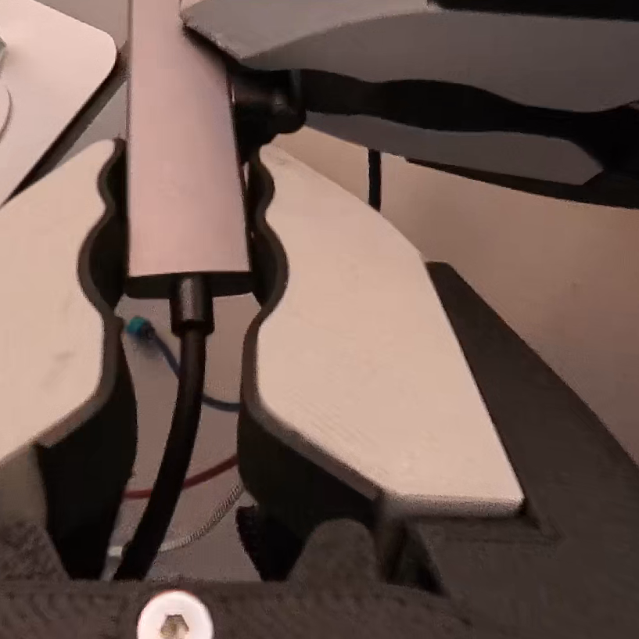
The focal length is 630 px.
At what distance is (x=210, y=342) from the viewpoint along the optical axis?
0.334 metres

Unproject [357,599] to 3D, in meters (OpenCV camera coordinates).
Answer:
(0.002, 0.022, 0.059)

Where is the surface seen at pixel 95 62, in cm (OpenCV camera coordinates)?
(-15.7, -18.1, 39.7)

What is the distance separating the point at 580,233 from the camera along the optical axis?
31.8 centimetres

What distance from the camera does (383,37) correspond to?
10.3 cm

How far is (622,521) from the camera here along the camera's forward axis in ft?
0.241

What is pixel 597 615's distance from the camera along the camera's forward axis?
0.066m

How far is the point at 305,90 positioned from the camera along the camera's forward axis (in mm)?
134

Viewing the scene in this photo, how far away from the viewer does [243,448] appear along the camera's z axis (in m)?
0.079

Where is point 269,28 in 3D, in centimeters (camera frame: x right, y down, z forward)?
(-0.9, -5.4, 11.0)

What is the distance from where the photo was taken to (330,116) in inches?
5.45

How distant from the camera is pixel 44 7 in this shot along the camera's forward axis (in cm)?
42.3
